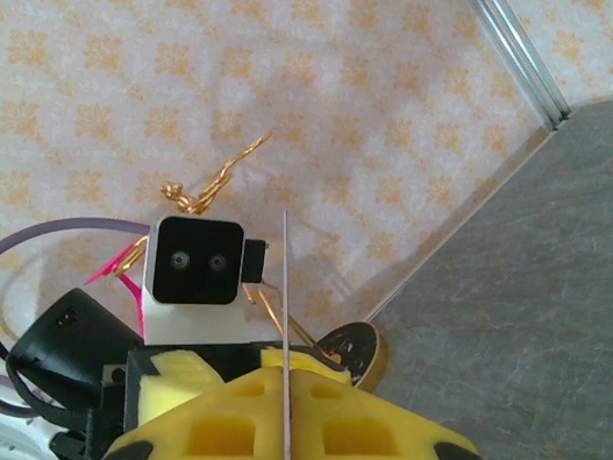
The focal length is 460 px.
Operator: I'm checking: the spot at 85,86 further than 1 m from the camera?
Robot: No
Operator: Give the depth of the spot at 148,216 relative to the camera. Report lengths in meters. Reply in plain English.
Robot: The spot at 148,216 has a depth from the camera of 0.659 m.
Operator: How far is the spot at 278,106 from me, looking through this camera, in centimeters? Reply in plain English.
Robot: The range from the camera to the spot at 278,106 is 69.6 cm.
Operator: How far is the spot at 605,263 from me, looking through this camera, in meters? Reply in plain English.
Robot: The spot at 605,263 sits 0.460 m from the camera.
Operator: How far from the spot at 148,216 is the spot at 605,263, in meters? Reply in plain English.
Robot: The segment joining the spot at 605,263 and the spot at 148,216 has a length of 0.569 m.
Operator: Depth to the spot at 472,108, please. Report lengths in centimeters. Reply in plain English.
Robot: The spot at 472,108 is at a depth of 79.3 cm.
